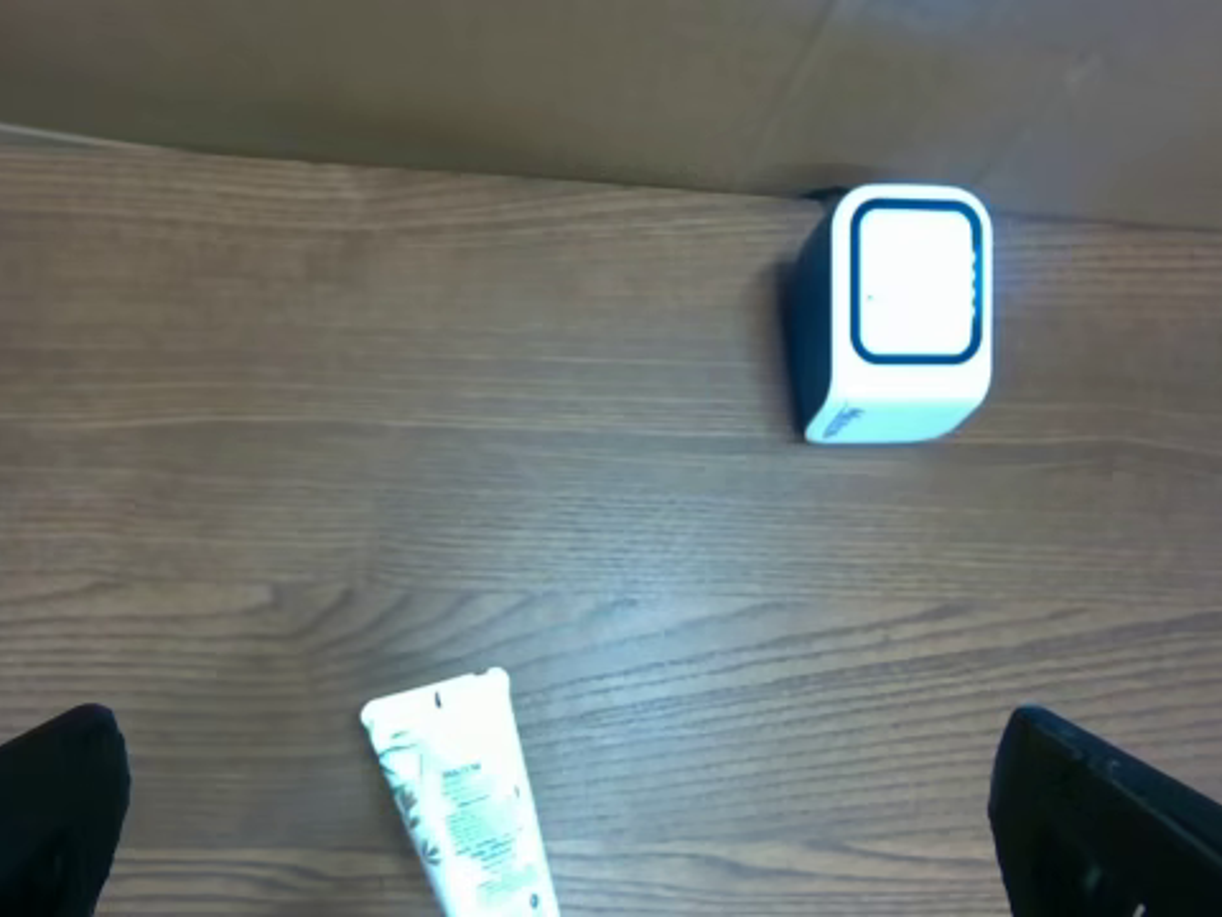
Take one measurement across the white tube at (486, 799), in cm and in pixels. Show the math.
Physical size ≈ 6.0 cm
Edge pixels: (404, 818), (531, 790)
Size in the image = sqrt((531 - 404)^2 + (818 - 790)^2) = 130 px
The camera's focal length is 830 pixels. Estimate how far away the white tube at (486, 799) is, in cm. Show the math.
Depth = focal length * physical size / size in the image = 830 * 6.0 / 130 = 38.3 cm
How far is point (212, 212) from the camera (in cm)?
47.8
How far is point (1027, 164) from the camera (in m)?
0.49
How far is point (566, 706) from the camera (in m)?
0.42
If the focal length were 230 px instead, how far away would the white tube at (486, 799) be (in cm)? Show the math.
Depth = focal length * physical size / size in the image = 230 * 6.0 / 130 = 10.6 cm
